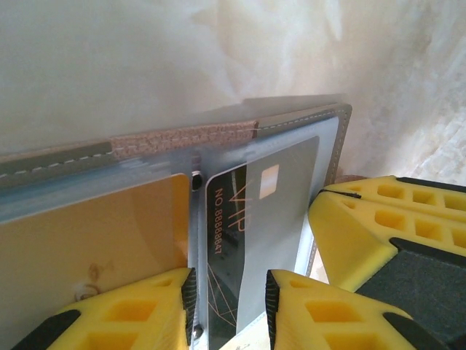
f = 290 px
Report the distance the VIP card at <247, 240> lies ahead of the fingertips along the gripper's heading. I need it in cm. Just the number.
1.1
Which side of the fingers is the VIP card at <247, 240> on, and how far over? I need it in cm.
0.6 to the right
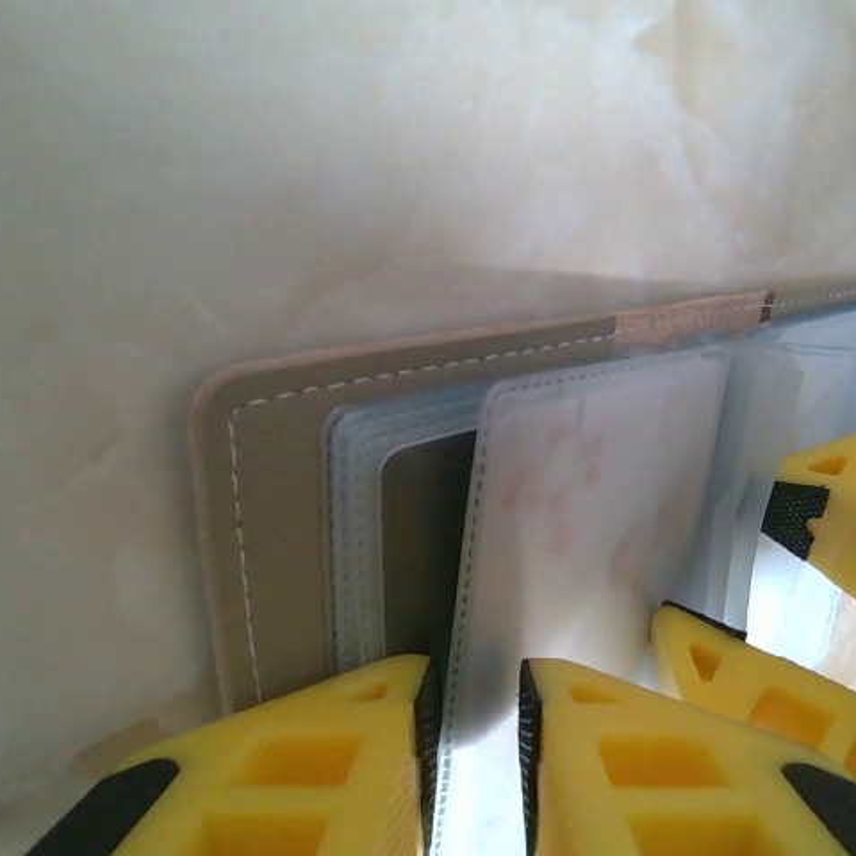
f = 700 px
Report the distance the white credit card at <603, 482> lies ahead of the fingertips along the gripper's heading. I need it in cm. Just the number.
2.4
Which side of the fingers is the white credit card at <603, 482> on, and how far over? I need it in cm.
1.9 to the right
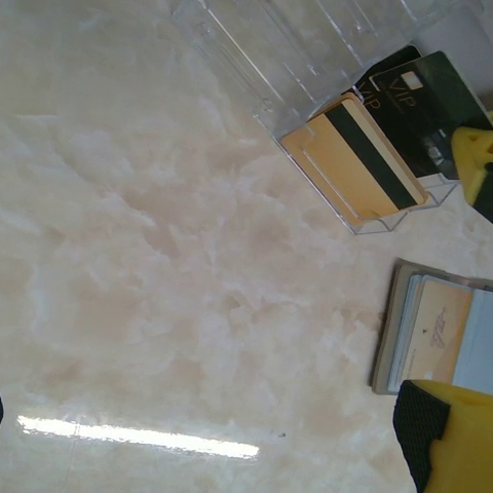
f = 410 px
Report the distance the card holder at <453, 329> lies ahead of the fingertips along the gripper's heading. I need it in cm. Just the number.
20.2
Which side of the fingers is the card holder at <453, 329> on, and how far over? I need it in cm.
21.3 to the right
